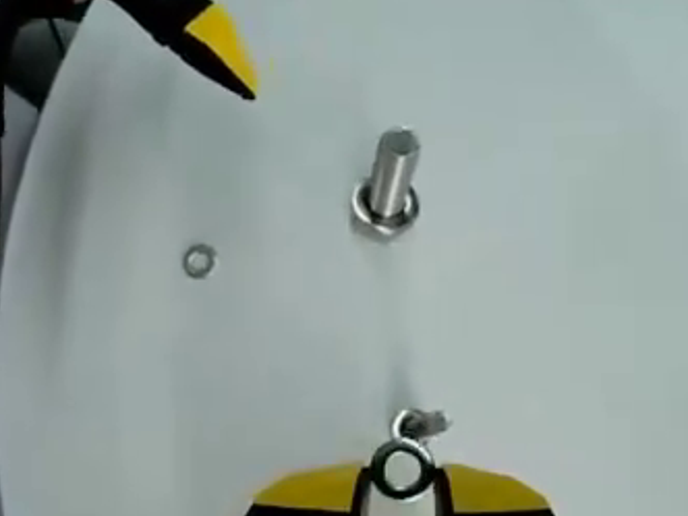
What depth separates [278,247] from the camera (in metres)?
0.238

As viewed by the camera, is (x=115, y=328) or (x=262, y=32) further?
(x=262, y=32)

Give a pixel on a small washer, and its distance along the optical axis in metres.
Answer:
(405, 469), 0.130 metres

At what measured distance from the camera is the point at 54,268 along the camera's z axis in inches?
8.93

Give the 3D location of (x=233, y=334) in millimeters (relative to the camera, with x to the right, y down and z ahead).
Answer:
(-57, 38, 217)

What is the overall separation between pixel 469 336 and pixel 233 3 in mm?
337

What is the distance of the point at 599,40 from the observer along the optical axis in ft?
1.162

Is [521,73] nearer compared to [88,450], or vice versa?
[88,450]

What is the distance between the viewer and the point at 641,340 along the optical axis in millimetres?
222

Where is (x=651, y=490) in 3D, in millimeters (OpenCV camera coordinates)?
(176, 135, 183)

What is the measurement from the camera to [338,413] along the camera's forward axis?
202 mm

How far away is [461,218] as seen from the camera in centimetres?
25.1

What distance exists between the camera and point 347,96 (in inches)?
11.34

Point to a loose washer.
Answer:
(197, 262)

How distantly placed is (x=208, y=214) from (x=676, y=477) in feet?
1.067

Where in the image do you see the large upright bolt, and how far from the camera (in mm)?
(388, 179), 202 mm

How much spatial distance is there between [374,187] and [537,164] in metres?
0.132

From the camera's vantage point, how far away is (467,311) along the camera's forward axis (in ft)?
0.744

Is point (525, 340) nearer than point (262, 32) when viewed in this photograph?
Yes

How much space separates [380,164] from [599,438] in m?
0.188
